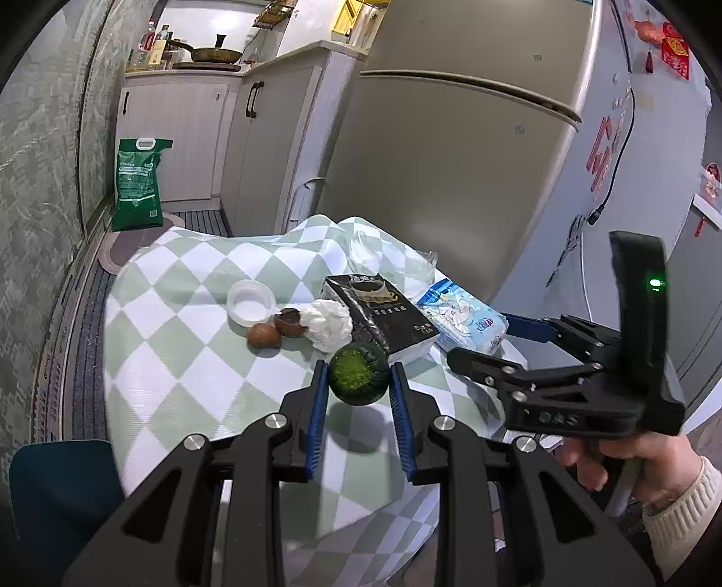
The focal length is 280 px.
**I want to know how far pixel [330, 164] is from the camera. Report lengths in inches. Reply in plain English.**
From the viewpoint of this photo, pixel [330, 164] is 20.3 inches away.

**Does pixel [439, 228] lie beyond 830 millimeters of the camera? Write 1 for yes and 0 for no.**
0

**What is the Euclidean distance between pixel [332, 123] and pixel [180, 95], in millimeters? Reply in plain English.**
The 3D distance between pixel [332, 123] and pixel [180, 95] comes to 959 millimeters.

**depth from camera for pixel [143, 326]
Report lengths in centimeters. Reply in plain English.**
Pixel [143, 326] appears at a camera distance of 11.8 centimeters.

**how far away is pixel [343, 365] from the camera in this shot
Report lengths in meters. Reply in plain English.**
From the lens, pixel [343, 365] is about 0.114 meters away.

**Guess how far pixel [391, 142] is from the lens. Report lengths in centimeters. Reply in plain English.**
Pixel [391, 142] sits 37.5 centimeters from the camera.

